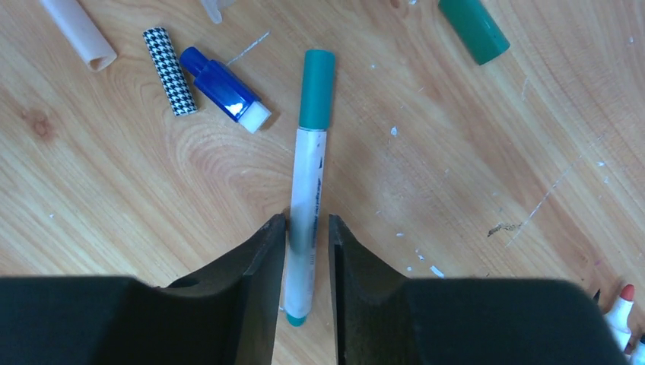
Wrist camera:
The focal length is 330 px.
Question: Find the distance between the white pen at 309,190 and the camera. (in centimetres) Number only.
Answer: 14.0

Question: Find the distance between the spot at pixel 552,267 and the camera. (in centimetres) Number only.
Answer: 15.0

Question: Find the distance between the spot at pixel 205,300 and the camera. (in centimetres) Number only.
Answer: 5.0

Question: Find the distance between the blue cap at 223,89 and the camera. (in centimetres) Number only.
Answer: 13.0

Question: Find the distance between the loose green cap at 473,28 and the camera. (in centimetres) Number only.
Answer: 12.2

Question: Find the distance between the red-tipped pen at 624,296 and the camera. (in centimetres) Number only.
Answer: 14.6

